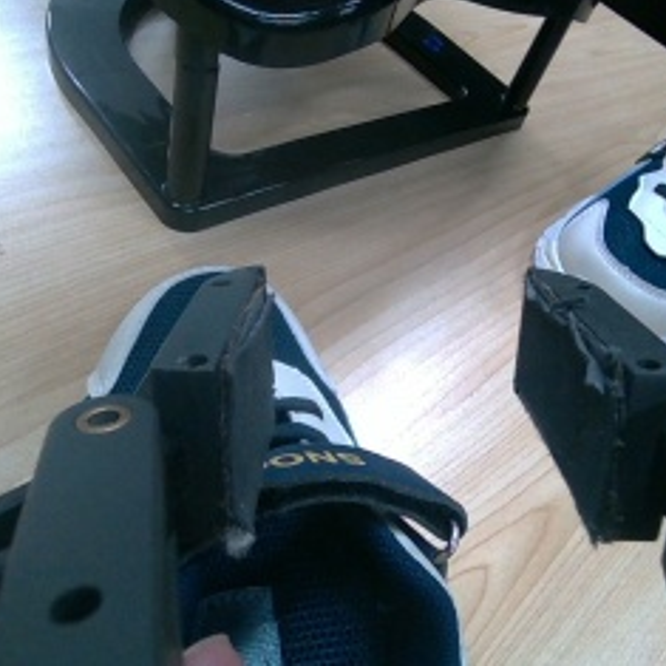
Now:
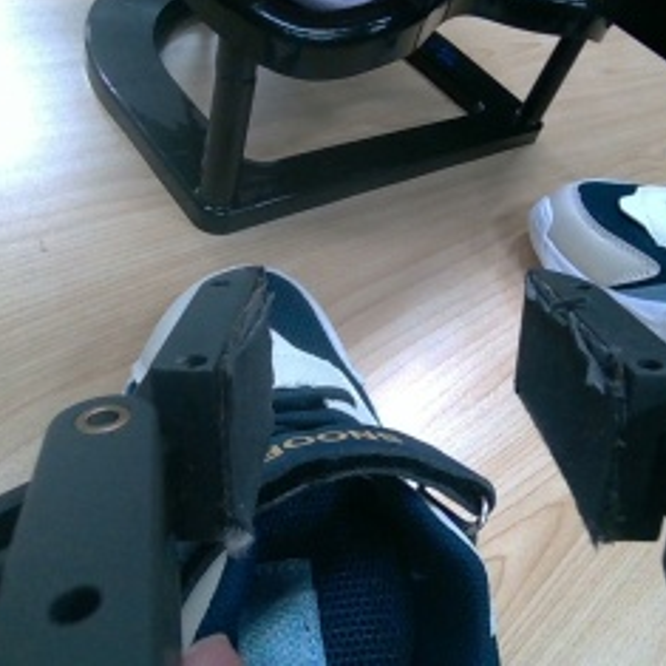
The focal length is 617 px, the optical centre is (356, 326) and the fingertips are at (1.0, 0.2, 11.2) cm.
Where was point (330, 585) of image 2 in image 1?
[293, 615]
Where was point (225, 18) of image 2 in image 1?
[182, 4]
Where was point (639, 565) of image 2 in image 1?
[628, 570]
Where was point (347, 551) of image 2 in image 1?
[311, 579]
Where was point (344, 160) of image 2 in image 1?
[319, 151]
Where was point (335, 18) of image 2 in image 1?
[302, 1]
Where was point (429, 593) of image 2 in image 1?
[396, 625]
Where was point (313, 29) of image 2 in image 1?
[278, 14]
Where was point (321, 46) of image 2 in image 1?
[288, 32]
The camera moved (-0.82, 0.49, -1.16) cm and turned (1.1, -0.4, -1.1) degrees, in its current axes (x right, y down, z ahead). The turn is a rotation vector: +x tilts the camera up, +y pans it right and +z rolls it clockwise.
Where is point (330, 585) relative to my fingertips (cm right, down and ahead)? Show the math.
In image 1: (293, 615)
Lens distortion: small
Without the rotation = (293, 615) rotated by (-1.1, 0.4, 1.1) degrees = (291, 628)
Shift in y = 628 - 585 = 43 px
Pixels from centre = 628 - 326 = 302 px
Depth = (focal length · move down - pixels from centre · move ahead) / shift = (617 · 0.49 - 302 · (-1.16)) / 43 = (302.33 - (-350.32)) / 43 = 652.65 / 43 = 15.2 cm
Right of the camera = (x - centre x) · depth / focal length = (330 - 356) · 15.2 / 617 = -0.6 cm
Down from the camera = (y - centre y) · depth / focal length = (585 - 326) · 15.2 / 617 = 6.4 cm
Offset = (right, down, depth) - fingertips = (-0.6, 6.4, 15.2) - (1.0, 0.2, 11.2) = (-1.6, 6.2, 4.0) cm
Is that point where the fingertips would close? no
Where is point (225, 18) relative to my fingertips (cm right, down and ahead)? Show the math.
In image 1: (182, 4)
Lens distortion: small
Without the rotation = (182, 4) rotated by (-1.1, 0.4, 1.1) degrees = (194, 16)
Shift in x = 194 - 225 = -31 px
Pixels from centre = 194 - 356 = -162 px
Depth = (focal length · move right - pixels from centre · move ahead) / shift = (617 · (-0.82) - (-162) · (-1.16)) / (-31) = (-505.94 - 187.92) / (-31) = -693.86 / (-31) = 22.4 cm
Right of the camera = (x - centre x) · depth / focal length = (225 - 356) · 22.4 / 617 = -4.8 cm
Down from the camera = (y - centre y) · depth / focal length = (18 - 326) · 22.4 / 617 = -11.2 cm
Offset = (right, down, depth) - fingertips = (-4.8, -11.2, 22.4) - (1.0, 0.2, 11.2) = (-5.8, -11.4, 11.2) cm
Is that point where the fingertips would close? no
